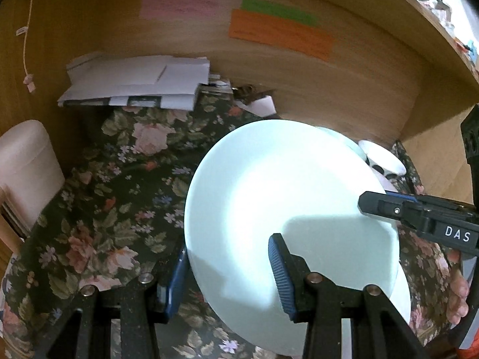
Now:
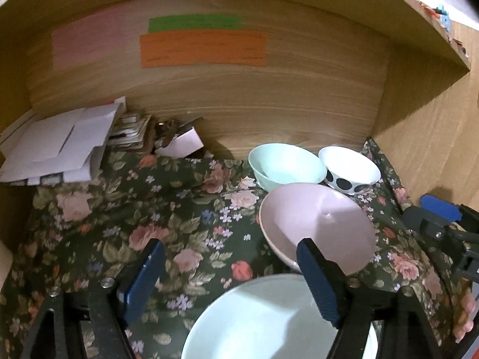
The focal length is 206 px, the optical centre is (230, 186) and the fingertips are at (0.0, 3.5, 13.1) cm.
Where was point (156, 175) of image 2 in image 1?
[238, 126]
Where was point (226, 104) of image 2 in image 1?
[293, 85]
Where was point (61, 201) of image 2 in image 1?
[138, 130]
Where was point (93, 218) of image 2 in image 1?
[161, 156]
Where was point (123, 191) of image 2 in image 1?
[205, 133]
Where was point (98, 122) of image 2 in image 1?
[194, 68]
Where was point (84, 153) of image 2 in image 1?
[189, 85]
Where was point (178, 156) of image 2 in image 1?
[258, 115]
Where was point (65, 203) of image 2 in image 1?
[142, 133]
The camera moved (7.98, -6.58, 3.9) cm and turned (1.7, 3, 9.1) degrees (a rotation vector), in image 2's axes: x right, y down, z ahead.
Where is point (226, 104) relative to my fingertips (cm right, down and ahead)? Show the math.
Match in image 1: (293, 85)
Lens distortion: too large to triangulate
Depth ~ 33.1 cm
Right of the camera ~ -0.7 cm
Down from the camera ~ -14.1 cm
Offset = (right, down, depth) - fingertips = (-0.7, -14.1, 33.1) - (0.0, 3.5, 13.1) = (-0.7, -17.6, 20.0) cm
Is that point where the fingertips would close? no
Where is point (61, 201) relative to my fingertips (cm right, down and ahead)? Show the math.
Match in image 1: (138, 130)
Lens distortion: too large to triangulate
Depth ~ 20.7 cm
Right of the camera ~ -22.8 cm
Down from the camera ~ 2.0 cm
Offset = (right, down, depth) - fingertips = (-22.8, 2.0, 20.7) - (0.0, 3.5, 13.1) = (-22.8, -1.5, 7.6) cm
Is that point where the fingertips would close? no
